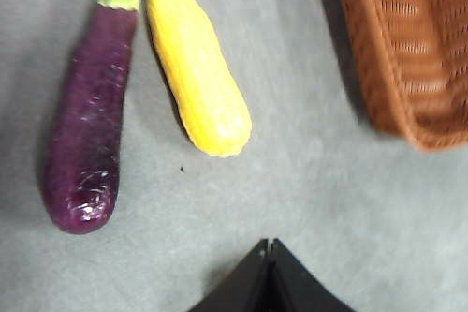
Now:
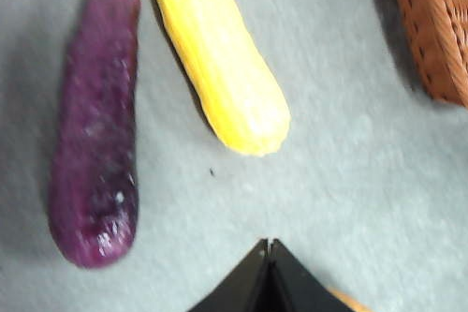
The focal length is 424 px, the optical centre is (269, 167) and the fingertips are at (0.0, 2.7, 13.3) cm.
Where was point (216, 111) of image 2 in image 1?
[191, 116]
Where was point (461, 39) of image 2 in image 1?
[399, 82]
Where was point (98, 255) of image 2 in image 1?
[81, 219]
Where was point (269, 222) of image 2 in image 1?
[227, 217]
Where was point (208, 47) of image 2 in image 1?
[189, 63]
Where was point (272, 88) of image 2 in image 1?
[239, 103]
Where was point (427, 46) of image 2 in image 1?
[373, 86]
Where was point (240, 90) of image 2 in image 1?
[212, 100]
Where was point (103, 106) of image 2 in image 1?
[98, 99]
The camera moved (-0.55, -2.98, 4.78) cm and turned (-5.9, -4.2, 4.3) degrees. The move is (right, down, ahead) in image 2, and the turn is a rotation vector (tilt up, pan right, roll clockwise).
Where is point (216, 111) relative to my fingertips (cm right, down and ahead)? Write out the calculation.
Match in image 1: (191, 116)
Lens distortion: small
Corrected for the turn = (191, 116) rotated by (5.9, 4.2, -4.3) degrees = (216, 77)
Disparity in y = 77 - 111 = -34 px
Pixels from centre = 77 - 167 = -90 px
Depth = (focal length * move down - pixels from centre * move ahead) / disparity = (424 * (-2.98) - (-90) * 4.78) / (-34) = (-1263.52 - (-430.2)) / (-34) = -833.32 / (-34) = 24.5 cm
Right of the camera = (x - centre x) * depth / focal length = (216 - 269) * 24.5 / 424 = -3.1 cm
Down from the camera = (y - centre y) * depth / focal length = (111 - 167) * 24.5 / 424 = -3.2 cm
From the fingertips = (right, down, depth) - fingertips = (-3.1, -3.2, 24.5) - (0.0, 2.7, 13.3) = (-3.1, -5.9, 11.2) cm
Would the fingertips close on that exact spot? no
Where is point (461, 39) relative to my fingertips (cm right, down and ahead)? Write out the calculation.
Match in image 1: (399, 82)
Lens distortion: small
Corrected for the turn = (399, 82) rotated by (5.9, 4.2, -4.3) degrees = (429, 21)
Disparity in x = 429 - 461 = -32 px
Pixels from centre = 429 - 269 = 160 px
Depth = (focal length * move right - pixels from centre * move ahead) / disparity = (424 * (-0.55) - 160 * 4.78) / (-32) = (-233.2 - 764.8) / (-32) = -998 / (-32) = 31.2 cm
Right of the camera = (x - centre x) * depth / focal length = (461 - 269) * 31.2 / 424 = 14.1 cm
Down from the camera = (y - centre y) * depth / focal length = (39 - 167) * 31.2 / 424 = -9.4 cm
From the fingertips = (right, down, depth) - fingertips = (14.1, -9.4, 31.2) - (0.0, 2.7, 13.3) = (14.1, -12.1, 17.9) cm
Would the fingertips close on that exact spot? no
